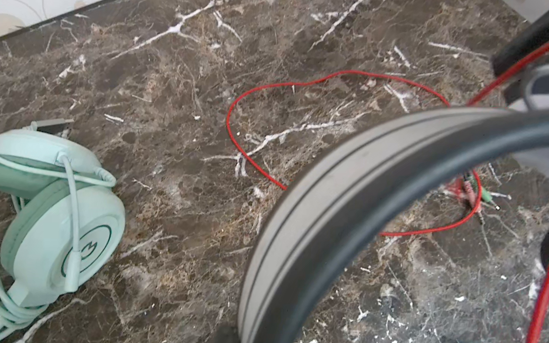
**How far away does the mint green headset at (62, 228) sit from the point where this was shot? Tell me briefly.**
Estimated at 251 millimetres.

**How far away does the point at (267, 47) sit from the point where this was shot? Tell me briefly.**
Estimated at 476 millimetres.

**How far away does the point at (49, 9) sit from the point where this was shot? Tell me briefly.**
Estimated at 470 millimetres.

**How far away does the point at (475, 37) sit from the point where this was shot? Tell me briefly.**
Estimated at 528 millimetres.

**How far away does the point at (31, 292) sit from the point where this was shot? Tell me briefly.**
Estimated at 260 millimetres.

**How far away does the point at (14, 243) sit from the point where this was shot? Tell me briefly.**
Estimated at 245 millimetres.

